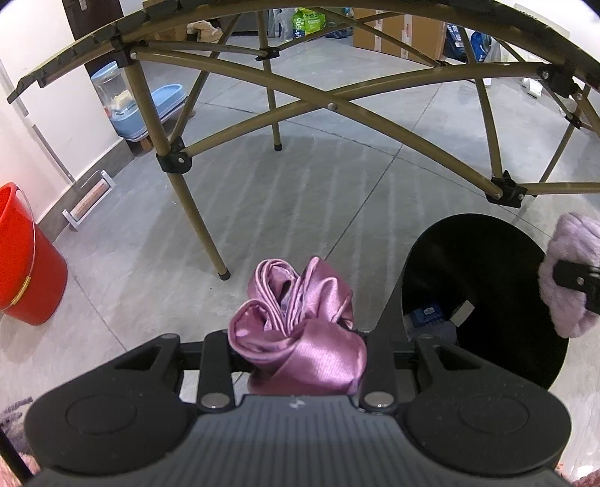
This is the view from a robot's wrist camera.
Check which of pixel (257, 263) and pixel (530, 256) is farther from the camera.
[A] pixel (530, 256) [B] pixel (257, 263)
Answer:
B
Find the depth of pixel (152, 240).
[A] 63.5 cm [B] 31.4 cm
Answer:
A
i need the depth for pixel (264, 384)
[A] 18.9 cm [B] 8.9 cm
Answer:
B
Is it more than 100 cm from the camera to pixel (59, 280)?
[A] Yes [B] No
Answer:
B
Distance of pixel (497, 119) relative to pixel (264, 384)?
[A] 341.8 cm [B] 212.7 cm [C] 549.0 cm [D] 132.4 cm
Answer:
D
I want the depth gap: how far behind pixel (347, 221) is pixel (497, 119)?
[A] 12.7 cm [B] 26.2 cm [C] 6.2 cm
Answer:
B
